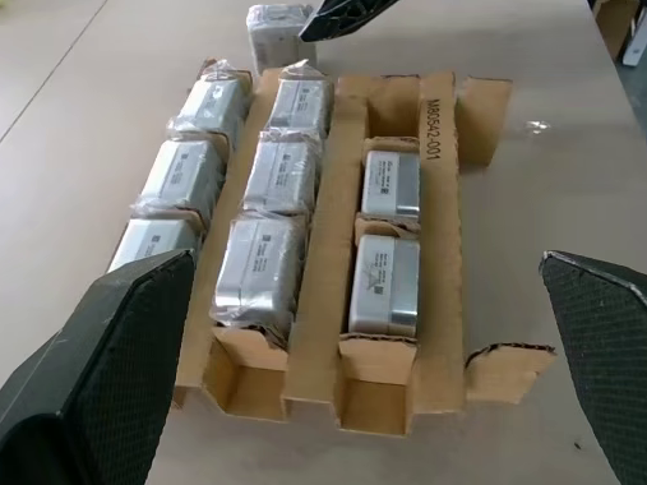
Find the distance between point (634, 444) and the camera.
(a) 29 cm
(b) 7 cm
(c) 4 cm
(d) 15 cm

b

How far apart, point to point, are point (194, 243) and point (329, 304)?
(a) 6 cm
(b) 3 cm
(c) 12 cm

a

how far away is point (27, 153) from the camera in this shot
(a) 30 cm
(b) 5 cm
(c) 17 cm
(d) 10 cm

a

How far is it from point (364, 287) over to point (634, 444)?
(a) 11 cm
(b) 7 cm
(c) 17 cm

a

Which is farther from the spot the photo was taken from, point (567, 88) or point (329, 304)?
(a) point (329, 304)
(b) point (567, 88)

b

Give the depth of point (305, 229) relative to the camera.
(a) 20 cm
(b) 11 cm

a

